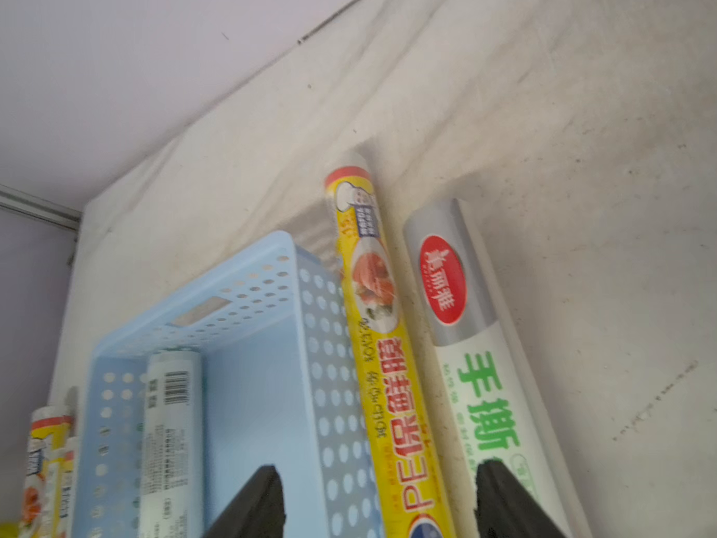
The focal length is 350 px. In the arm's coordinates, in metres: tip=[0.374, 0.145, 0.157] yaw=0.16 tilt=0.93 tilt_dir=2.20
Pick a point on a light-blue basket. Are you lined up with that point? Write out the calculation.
Light-blue basket: pixel (284, 405)
Going straight down, the gripper lands at: (486, 449)
Gap right in the picture: about -0.176 m
Gap up in the picture: about 0.021 m
Picture right, in the arm's axes = (cos(yaw), sin(yaw)) = (cos(0.16), sin(0.16)) = (0.987, 0.159)
Picture up, in the arm's axes = (-sin(yaw), cos(yaw)) = (-0.159, 0.987)
Move = gap right * picture right + gap up * picture up = -0.176 * (0.987, 0.159) + 0.021 * (-0.159, 0.987) = (-0.177, -0.007) m
New position = tip + move = (0.374, 0.145) + (-0.177, -0.007) = (0.197, 0.138) m
Length of the move = sqrt((-0.177)^2 + (-0.007)^2) = 0.177 m
Lined up (within 0.02 m)? 0.177 >= 0.02, so no
